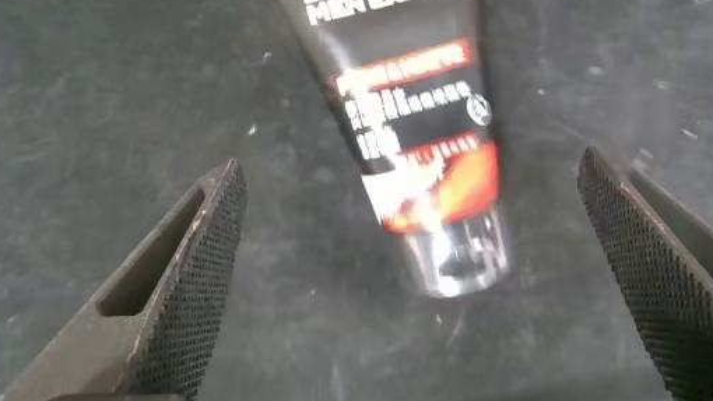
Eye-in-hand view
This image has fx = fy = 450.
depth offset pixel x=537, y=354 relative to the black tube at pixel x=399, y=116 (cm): 9.8
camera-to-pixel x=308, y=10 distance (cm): 15.2
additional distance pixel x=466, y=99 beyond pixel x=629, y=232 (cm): 5.9
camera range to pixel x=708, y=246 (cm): 8.1
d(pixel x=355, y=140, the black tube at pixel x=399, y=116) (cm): 1.8
